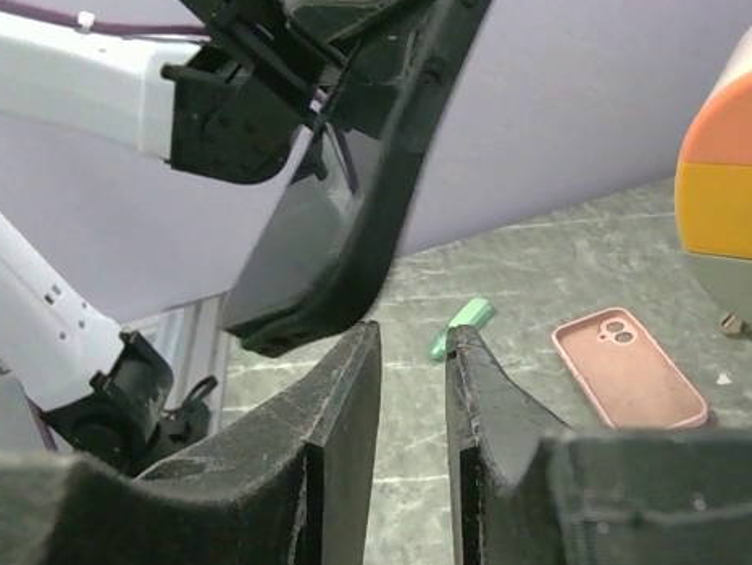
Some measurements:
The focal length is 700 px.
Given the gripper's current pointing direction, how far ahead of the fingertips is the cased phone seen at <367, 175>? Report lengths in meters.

0.030 meters.

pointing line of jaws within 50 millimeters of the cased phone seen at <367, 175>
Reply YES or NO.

YES.

